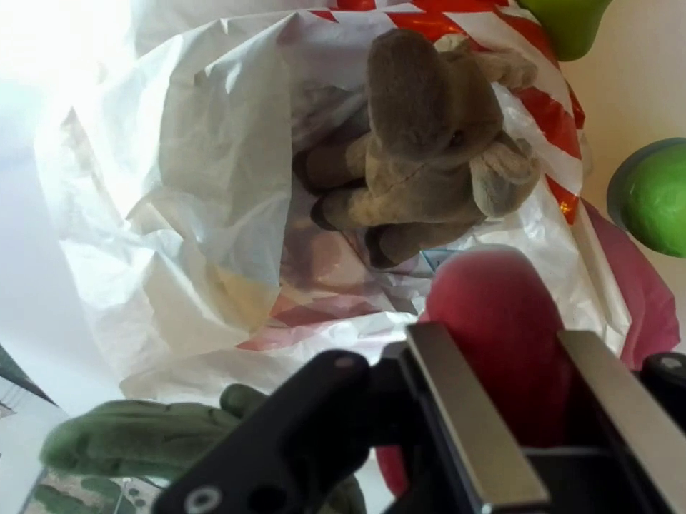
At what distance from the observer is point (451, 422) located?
8.9cm

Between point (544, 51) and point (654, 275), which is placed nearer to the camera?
point (544, 51)

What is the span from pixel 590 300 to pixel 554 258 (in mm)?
31

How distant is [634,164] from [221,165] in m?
0.29

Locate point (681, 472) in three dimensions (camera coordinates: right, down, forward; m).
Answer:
(0.051, 0.033, 0.075)

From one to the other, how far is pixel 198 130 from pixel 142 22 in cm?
5.7

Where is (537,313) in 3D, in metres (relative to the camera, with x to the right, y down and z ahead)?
(0.050, 0.014, 0.130)

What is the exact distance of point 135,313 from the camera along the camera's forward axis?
0.33 m

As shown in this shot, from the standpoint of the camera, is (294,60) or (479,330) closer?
(479,330)

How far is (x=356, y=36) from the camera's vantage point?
0.873 ft

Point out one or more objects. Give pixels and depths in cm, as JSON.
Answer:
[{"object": "brown moose", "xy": [429, 143], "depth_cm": 23.4}, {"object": "red turnip plushie", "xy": [493, 300], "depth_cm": 13.1}]

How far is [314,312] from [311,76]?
0.18 metres

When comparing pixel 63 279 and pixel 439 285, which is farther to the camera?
pixel 63 279

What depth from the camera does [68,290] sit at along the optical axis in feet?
1.44

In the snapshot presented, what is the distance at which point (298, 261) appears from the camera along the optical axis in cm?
39.9

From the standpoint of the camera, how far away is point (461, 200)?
27.3 centimetres

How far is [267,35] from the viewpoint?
0.27 metres

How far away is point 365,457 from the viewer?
11.7 centimetres
